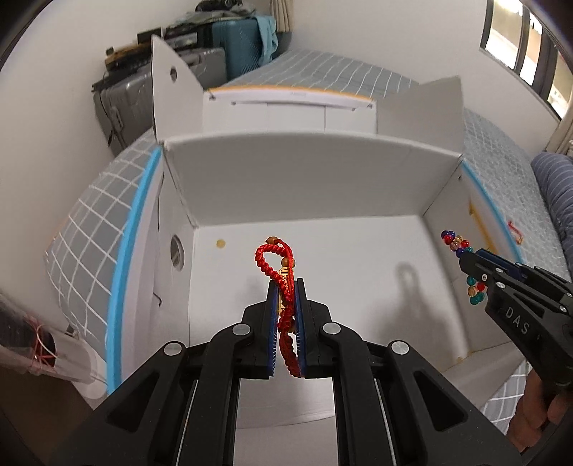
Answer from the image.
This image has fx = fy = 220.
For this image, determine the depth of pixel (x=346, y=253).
9.7 inches
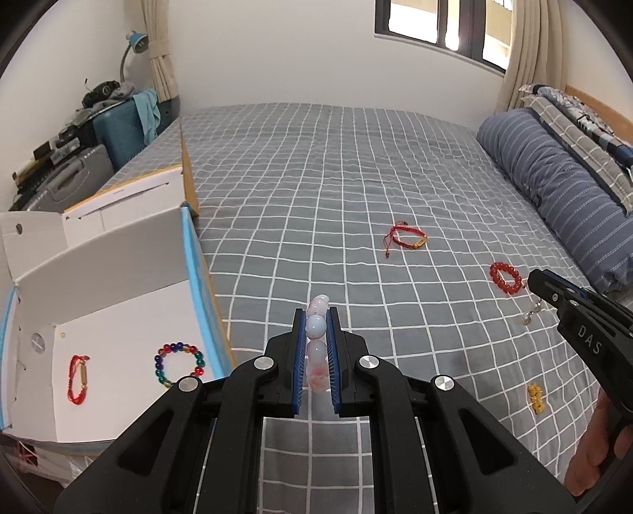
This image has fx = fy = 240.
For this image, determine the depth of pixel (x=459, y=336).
10.5 inches
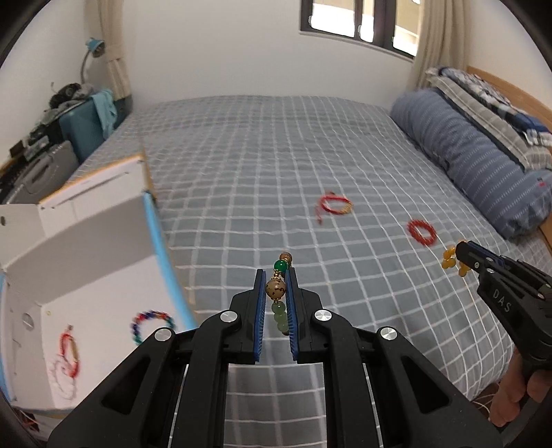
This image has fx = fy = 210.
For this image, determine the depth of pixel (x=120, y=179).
15.5 inches
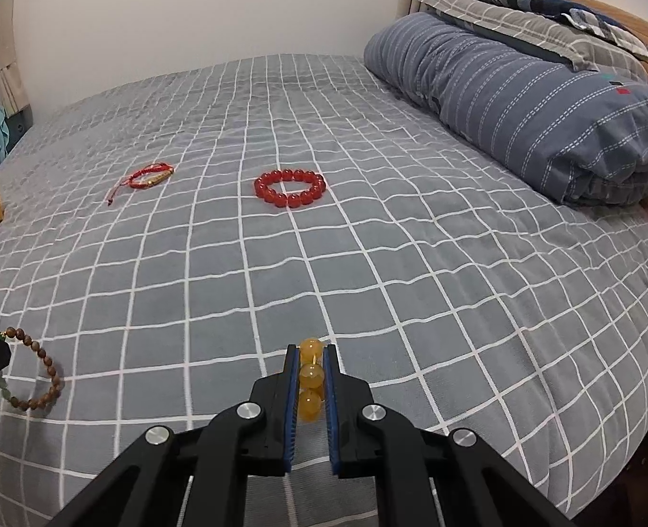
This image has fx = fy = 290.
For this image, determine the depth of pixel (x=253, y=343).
7.2 inches
